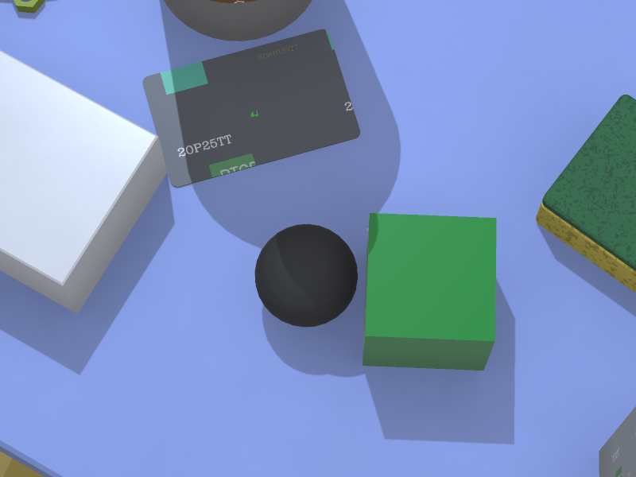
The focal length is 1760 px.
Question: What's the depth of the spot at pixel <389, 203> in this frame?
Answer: 76.4 centimeters

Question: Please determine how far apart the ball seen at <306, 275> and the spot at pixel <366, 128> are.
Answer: 9.3 centimeters

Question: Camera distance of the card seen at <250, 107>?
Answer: 77.6 centimeters

